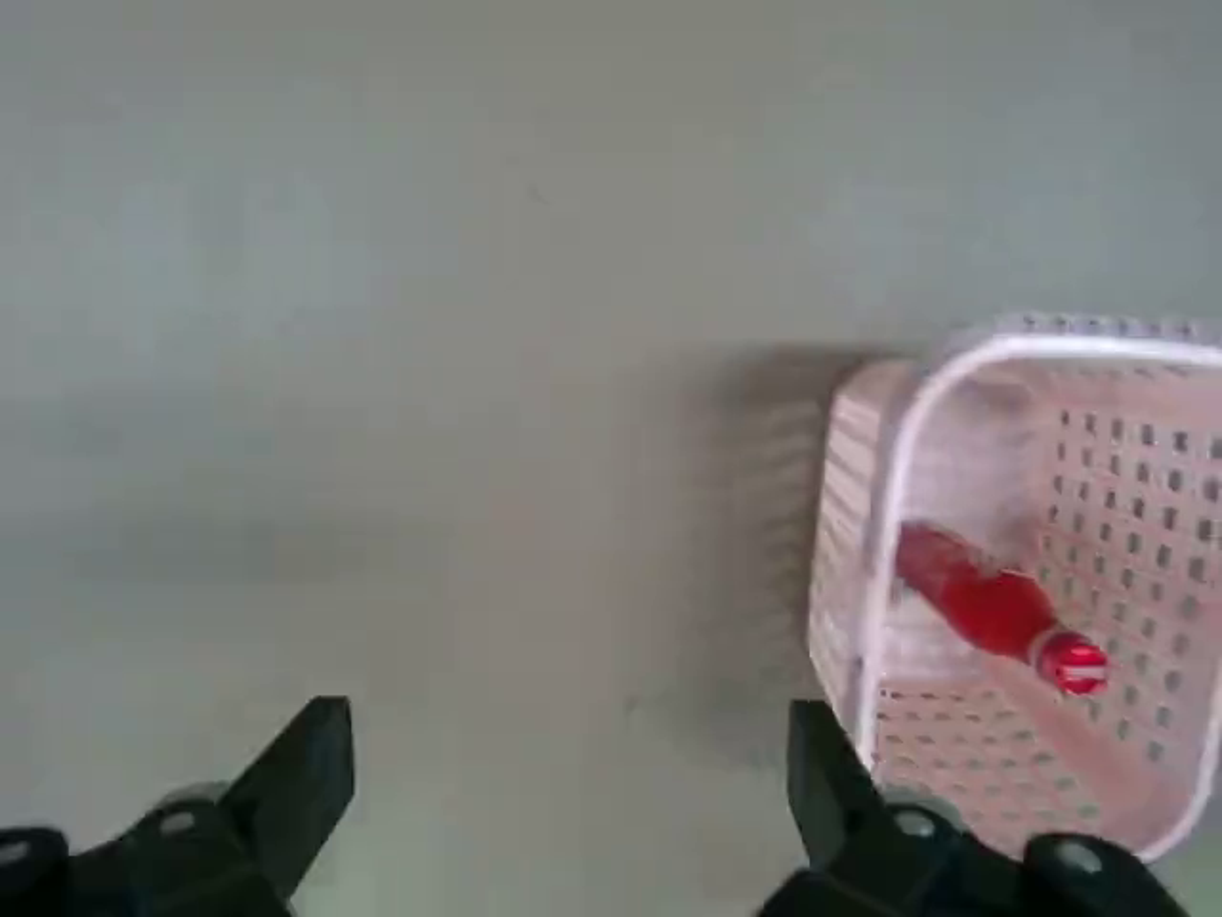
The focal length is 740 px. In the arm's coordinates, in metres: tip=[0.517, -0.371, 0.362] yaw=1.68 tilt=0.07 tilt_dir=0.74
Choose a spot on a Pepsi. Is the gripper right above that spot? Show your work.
Pepsi: pixel (993, 612)
Where the gripper would land: (588, 445)
Error right in the image: about 0.223 m
Error up in the image: about -0.075 m
Image right, in the arm's axes = (cos(yaw), sin(yaw)) = (cos(1.68), sin(1.68)) = (-0.109, 0.994)
Image up, in the arm's axes = (-sin(yaw), cos(yaw)) = (-0.994, -0.109)
Move = error right * image right + error up * image up = 0.223 * (-0.109, 0.994) + (-0.075) * (-0.994, -0.109) = (0.050, 0.230) m
Goal = tip + move = (0.517, -0.371) + (0.050, 0.230) = (0.567, -0.141) m
Distance to move = sqrt(0.050^2 + 0.230^2) = 0.235 m
Lined up (within 0.02 m)? 0.235 >= 0.02, so no
